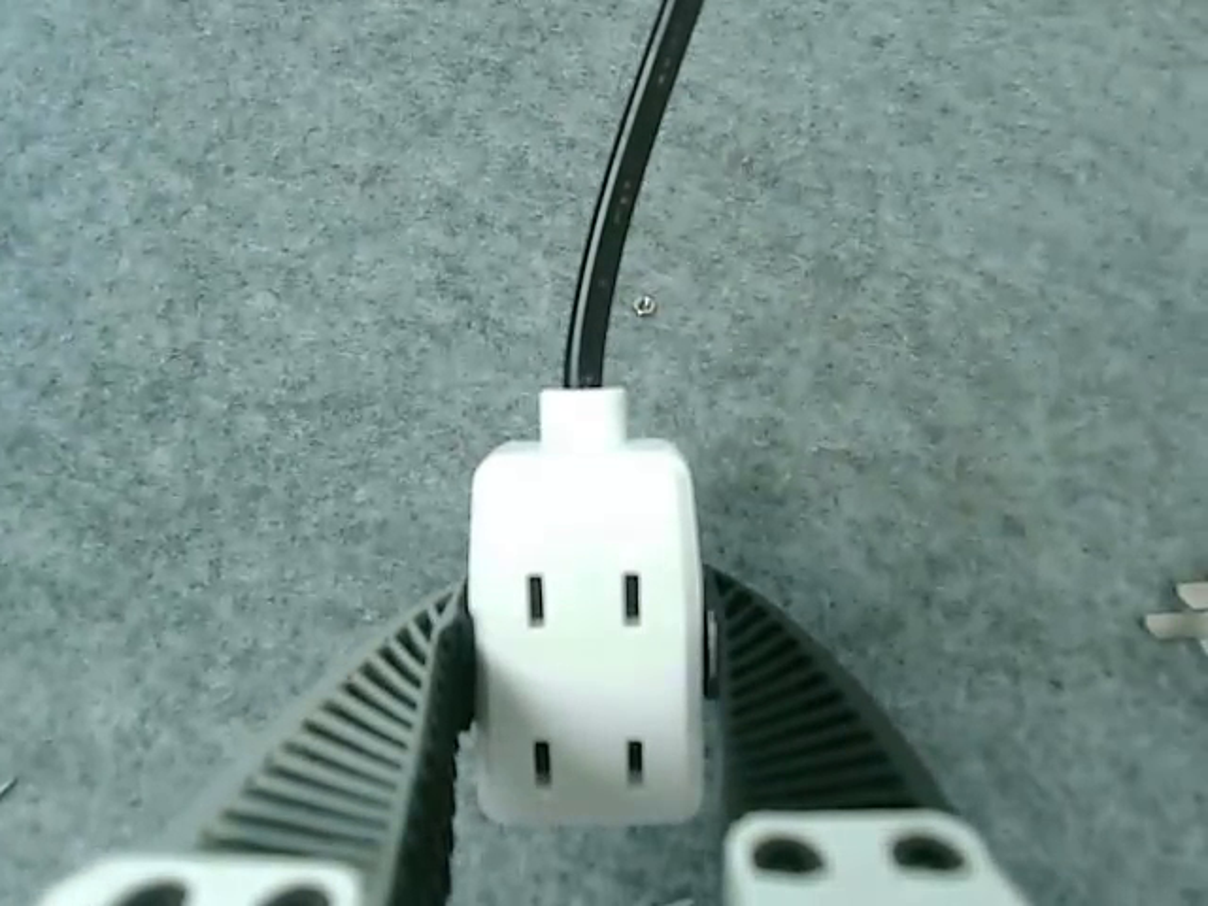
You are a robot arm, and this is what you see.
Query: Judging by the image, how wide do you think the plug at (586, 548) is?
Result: Looks like 1.2 in.
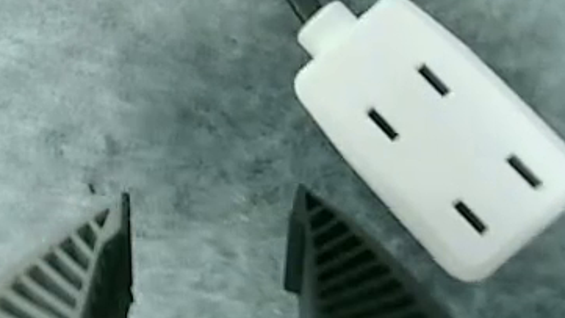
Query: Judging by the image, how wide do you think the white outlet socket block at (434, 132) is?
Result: Looks like 1.2 in.
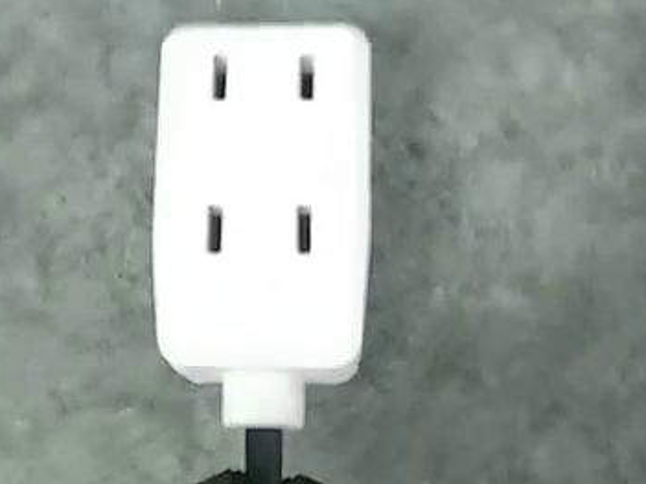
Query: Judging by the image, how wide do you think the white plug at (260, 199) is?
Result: Looks like 1.1 in.
